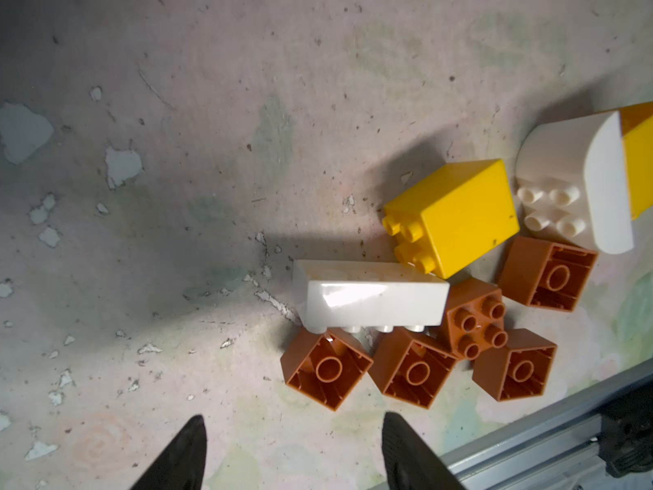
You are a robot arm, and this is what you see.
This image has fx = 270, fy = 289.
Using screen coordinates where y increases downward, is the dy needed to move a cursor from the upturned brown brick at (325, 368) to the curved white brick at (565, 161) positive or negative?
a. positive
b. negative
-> b.
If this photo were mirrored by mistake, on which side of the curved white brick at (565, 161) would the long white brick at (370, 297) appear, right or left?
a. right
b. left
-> a.
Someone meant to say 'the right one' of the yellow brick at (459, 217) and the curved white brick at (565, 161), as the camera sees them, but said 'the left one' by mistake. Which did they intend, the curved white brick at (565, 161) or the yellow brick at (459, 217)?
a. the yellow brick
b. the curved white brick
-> b.
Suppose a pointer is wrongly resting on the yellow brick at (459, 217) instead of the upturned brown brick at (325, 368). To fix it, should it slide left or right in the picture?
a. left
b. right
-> a.
